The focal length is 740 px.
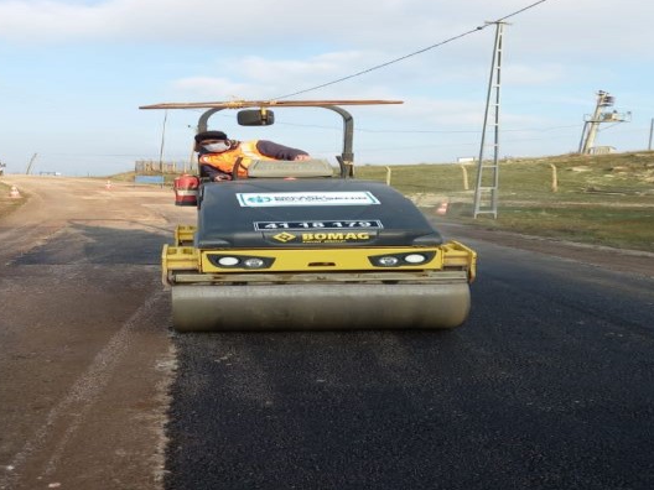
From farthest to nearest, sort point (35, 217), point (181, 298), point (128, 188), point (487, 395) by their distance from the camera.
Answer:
1. point (128, 188)
2. point (35, 217)
3. point (181, 298)
4. point (487, 395)

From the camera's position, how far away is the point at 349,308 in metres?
5.70

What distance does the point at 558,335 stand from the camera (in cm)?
648

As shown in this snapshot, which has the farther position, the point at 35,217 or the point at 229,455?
the point at 35,217

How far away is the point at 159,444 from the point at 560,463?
199cm

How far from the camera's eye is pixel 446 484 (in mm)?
3390

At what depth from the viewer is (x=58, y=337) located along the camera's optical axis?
6.15 metres

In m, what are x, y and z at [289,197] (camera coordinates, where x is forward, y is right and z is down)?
(6.58, -0.34, -0.43)

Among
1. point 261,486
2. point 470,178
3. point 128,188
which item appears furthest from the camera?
point 470,178

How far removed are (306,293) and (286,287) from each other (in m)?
0.16

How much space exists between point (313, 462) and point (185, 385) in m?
1.50

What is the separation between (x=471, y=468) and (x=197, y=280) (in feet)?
9.00

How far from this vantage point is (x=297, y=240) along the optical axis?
5.76 metres

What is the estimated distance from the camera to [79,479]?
332cm

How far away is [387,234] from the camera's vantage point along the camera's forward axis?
19.4ft

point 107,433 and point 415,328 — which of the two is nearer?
point 107,433

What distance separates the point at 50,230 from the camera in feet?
51.4

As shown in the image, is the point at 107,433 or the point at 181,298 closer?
the point at 107,433

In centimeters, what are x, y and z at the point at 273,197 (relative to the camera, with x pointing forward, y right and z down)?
(657, -48, -43)

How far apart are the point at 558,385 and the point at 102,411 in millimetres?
2930

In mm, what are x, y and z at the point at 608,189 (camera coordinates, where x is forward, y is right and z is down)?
(38250, 13939, -2750)

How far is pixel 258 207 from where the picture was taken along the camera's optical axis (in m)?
6.34

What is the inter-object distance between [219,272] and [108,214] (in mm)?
15923
